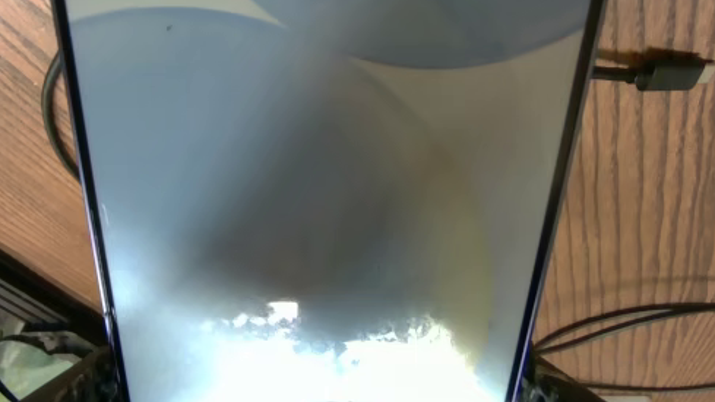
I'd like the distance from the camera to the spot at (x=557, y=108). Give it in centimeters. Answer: 6.9 centimeters
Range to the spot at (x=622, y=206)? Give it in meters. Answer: 0.254 meters
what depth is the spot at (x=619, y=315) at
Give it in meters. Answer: 0.346 meters
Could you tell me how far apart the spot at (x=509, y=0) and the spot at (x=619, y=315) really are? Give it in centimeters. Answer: 34.4 centimeters
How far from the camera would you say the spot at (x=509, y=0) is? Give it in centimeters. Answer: 6.3 centimeters
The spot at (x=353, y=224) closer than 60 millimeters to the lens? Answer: no
